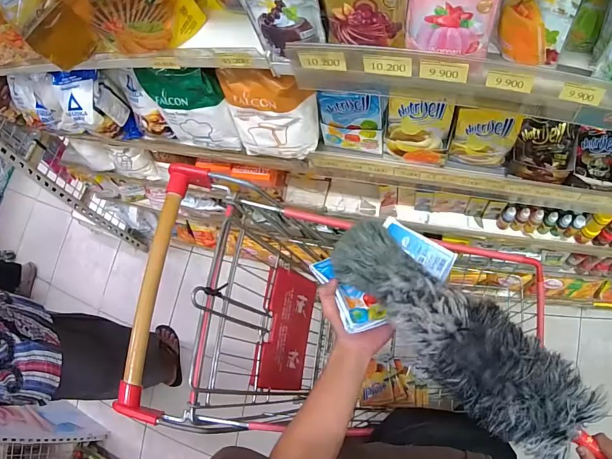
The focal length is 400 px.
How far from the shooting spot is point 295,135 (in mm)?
599

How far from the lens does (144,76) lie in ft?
1.84

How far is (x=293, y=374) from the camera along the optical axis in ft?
2.71

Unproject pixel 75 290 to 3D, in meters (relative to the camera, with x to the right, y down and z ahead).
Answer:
(-1.236, 0.362, 1.847)

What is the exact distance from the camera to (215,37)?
48.1cm

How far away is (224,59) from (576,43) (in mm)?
447

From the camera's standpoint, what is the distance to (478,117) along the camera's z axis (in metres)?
0.51

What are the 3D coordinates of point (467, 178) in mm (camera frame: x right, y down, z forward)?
(255, -78, 590)

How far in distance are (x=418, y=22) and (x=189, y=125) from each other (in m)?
0.43

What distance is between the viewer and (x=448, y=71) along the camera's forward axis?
0.37 m

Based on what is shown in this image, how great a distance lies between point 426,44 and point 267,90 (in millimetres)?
244

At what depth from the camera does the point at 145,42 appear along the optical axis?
1.447 ft

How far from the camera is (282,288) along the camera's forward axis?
80.7 centimetres

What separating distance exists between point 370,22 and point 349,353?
40.5 centimetres

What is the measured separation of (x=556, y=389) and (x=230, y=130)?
603mm

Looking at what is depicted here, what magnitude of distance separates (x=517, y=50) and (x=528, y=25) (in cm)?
3.9

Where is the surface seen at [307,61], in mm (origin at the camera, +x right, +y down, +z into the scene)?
(-1, -184, 410)

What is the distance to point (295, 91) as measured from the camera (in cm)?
53.1
